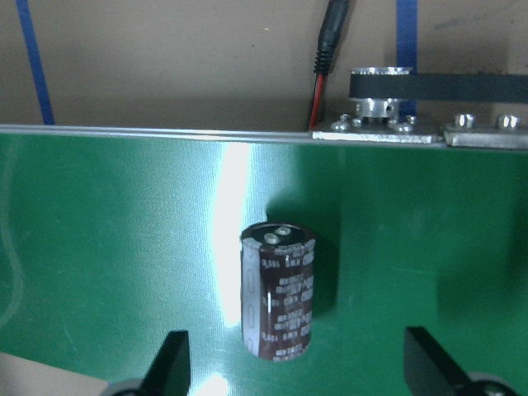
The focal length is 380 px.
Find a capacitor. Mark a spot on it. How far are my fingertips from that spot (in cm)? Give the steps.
Where the fingertips would meet: pixel (294, 338), depth ≈ 16.0 cm
Capacitor: pixel (277, 249), depth ≈ 14.1 cm
Ahead = object depth - fingertip depth = 14.1 - 16.0 = -1.9 cm
Right of the fingertips ≈ -0.8 cm
Down from the fingertips ≈ -4.0 cm
Total distance = sqrt(ahead^2 + right^2 + down^2) = sqrt((-1.9)^2 + (-0.8)^2 + (-4.0)^2) = 4.5 cm
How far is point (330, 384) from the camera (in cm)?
18.1
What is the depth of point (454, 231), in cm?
14.5
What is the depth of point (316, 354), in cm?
17.9
